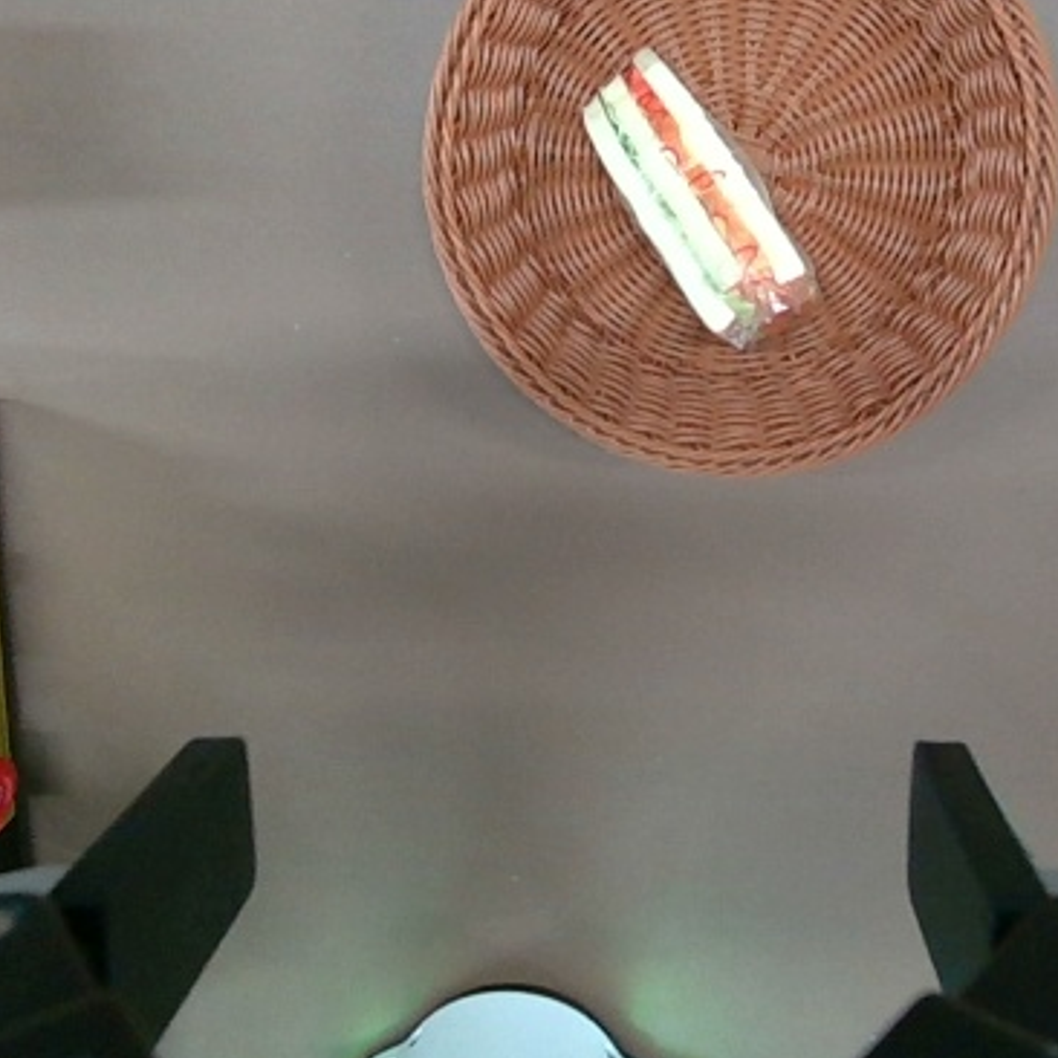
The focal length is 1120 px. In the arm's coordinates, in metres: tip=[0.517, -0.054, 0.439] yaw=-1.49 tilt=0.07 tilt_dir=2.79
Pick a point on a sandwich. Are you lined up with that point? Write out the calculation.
Sandwich: pixel (695, 195)
Where the gripper would land: (666, 316)
Offset right in the image: about 0.015 m
Offset up in the image: about 0.065 m
Image right, in the arm's axes = (cos(yaw), sin(yaw)) = (cos(-1.49), sin(-1.49)) = (0.081, -0.997)
Image up, in the arm's axes = (-sin(yaw), cos(yaw)) = (0.997, 0.081)
Move = offset right * image right + offset up * image up = 0.015 * (0.081, -0.997) + 0.065 * (0.997, 0.081) = (0.066, -0.010) m
Goal = tip + move = (0.517, -0.054) + (0.066, -0.010) = (0.583, -0.064) m
Length of the move = sqrt(0.066^2 + (-0.010)^2) = 0.067 m
Lined up (within 0.02 m)? 0.067 >= 0.02, so no
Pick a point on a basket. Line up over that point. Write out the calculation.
Basket: pixel (894, 342)
Where the gripper would land: (666, 316)
Offset right in the image: about 0.115 m
Offset up in the image: about -0.011 m
Image right, in the arm's axes = (cos(yaw), sin(yaw)) = (cos(-1.49), sin(-1.49)) = (0.081, -0.997)
Image up, in the arm's axes = (-sin(yaw), cos(yaw)) = (0.997, 0.081)
Move = offset right * image right + offset up * image up = 0.115 * (0.081, -0.997) + (-0.011) * (0.997, 0.081) = (-0.002, -0.116) m
Goal = tip + move = (0.517, -0.054) + (-0.002, -0.116) = (0.515, -0.170) m
Length of the move = sqrt((-0.002)^2 + (-0.116)^2) = 0.116 m
Lined up to begin with (within 0.02 m)? 0.116 >= 0.02, so no
